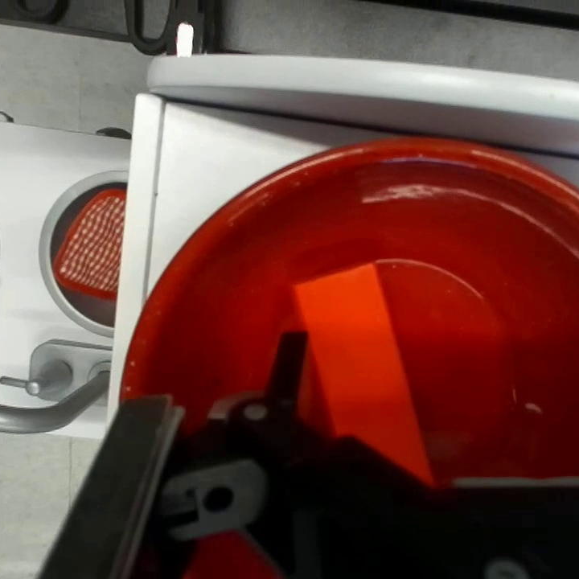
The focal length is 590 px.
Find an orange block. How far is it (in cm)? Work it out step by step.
Location: (367, 363)
Endpoints: (320, 393), (404, 370)
Apparent span = sqrt((404 - 320)^2 + (393 - 370)^2) = 87 px
Real span: about 2.9 cm
Distance = focal length * real span / apparent span = 590 * 2.9 / 87 = 19.7 cm
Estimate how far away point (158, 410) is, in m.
0.112
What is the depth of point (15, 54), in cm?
97.8
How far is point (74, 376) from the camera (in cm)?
57.7
